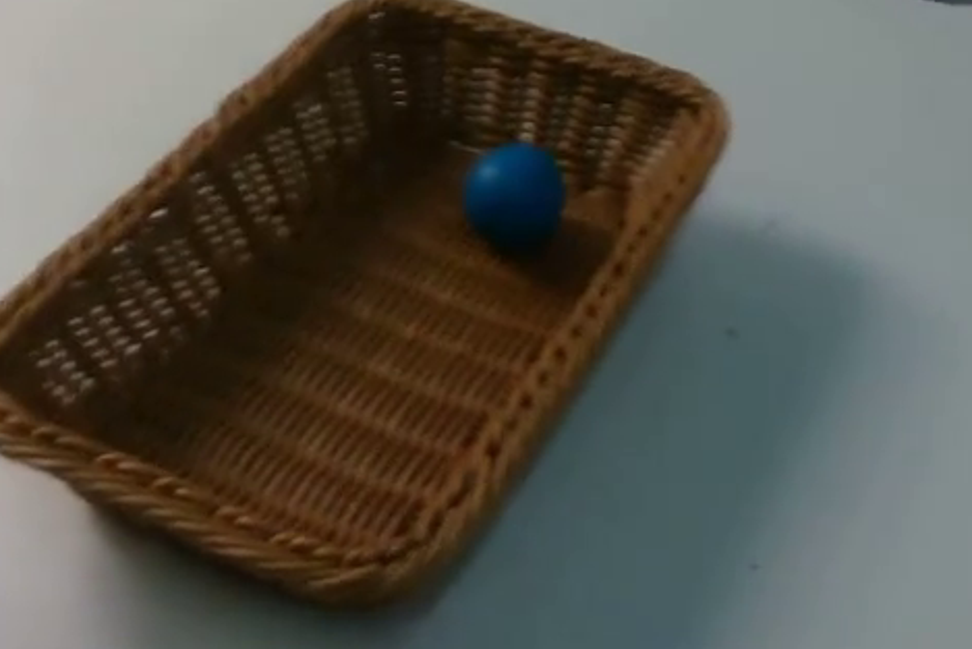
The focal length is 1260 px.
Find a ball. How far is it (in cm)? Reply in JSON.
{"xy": [515, 195], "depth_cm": 54.1}
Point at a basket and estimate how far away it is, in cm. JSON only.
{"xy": [175, 515], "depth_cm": 40.0}
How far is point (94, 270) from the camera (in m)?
0.48
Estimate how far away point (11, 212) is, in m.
0.59
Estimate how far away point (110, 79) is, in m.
0.66
